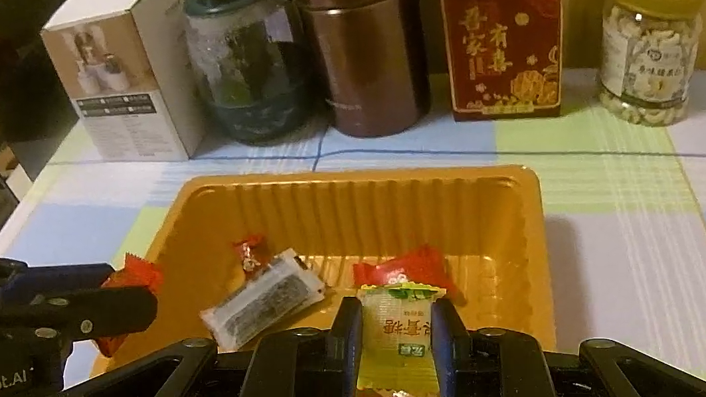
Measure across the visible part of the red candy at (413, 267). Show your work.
Actual span ≈ 6.8 cm
Edge pixels: (355, 263), (447, 270)
Span in the image = √((447 − 355)² + (270 − 263)²) = 92 px
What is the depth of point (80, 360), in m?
0.329
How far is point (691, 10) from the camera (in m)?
0.359
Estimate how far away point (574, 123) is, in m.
0.458
